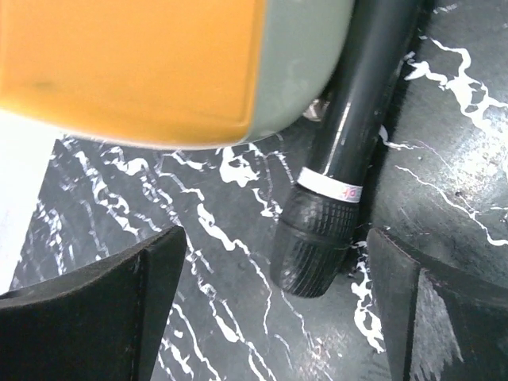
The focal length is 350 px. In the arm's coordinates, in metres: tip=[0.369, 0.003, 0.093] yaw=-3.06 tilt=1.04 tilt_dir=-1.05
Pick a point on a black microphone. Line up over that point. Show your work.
Black microphone: pixel (328, 206)
Spot straight below the gripper: (322, 228)
Gap right in the picture: about 0.003 m
Gap up in the picture: about 0.012 m
Picture right, in the arm's axes = (cos(yaw), sin(yaw)) = (cos(-3.06), sin(-3.06)) = (-0.997, -0.082)
Picture up, in the arm's axes = (-sin(yaw), cos(yaw)) = (0.082, -0.997)
Move = gap right * picture right + gap up * picture up = 0.003 * (-0.997, -0.082) + 0.012 * (0.082, -0.997) = (-0.002, -0.012) m
Goal = tip + move = (0.369, 0.003) + (-0.002, -0.012) = (0.367, -0.009) m
Length of the move = sqrt((-0.002)^2 + (-0.012)^2) = 0.012 m
Lined up to begin with (within 0.02 m)? 0.012 < 0.02, so yes
